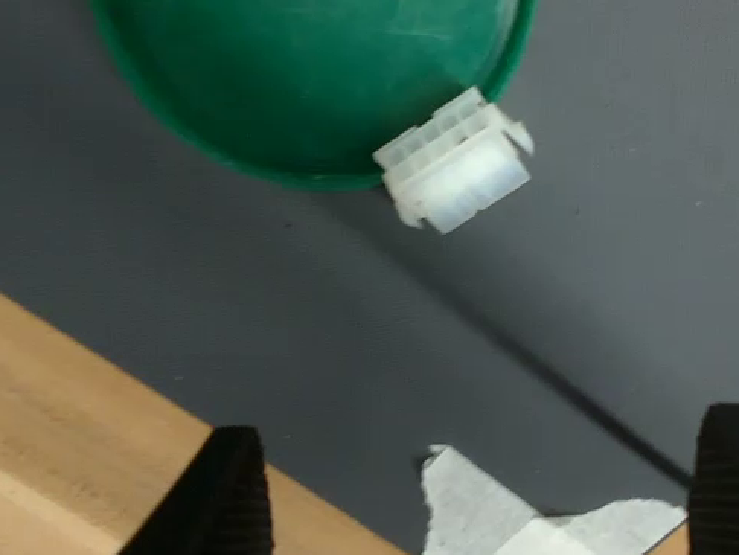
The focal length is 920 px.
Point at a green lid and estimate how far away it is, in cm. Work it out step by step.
Position in the image: (293, 12)
Edge pixels: (101, 26), (527, 26)
Span in pixels = 527 - 101 = 426 px
True span ≈ 8.4 cm
Distance = focal length · true span / span in pixels = 920 · 8.4 / 426 = 18.1 cm
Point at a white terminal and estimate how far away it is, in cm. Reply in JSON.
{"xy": [453, 165], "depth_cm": 17.9}
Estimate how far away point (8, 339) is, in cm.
21.4
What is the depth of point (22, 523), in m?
0.233
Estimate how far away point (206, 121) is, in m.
0.191
